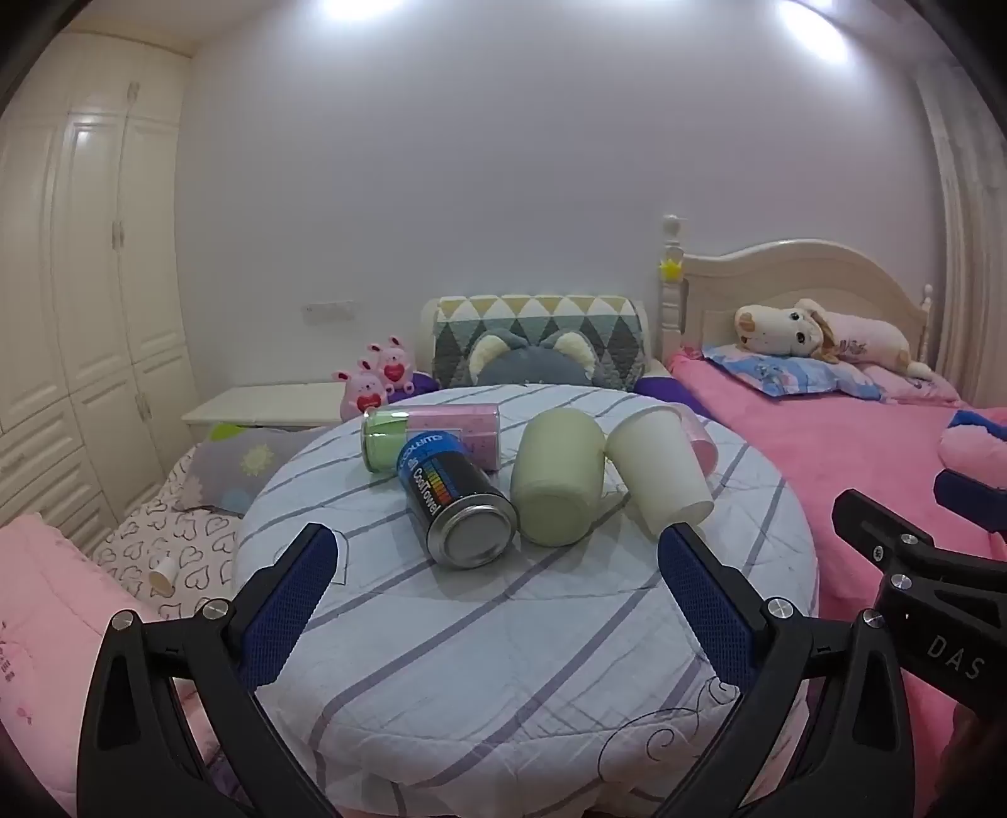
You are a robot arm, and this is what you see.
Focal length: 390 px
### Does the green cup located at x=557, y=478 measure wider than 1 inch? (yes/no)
yes

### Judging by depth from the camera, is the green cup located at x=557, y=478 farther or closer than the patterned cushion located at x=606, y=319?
closer

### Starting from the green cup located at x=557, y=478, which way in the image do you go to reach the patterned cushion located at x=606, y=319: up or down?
up

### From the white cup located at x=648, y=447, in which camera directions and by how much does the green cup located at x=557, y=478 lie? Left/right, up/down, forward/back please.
left: 3.0 inches / down: 0.7 inches / back: 1.0 inches

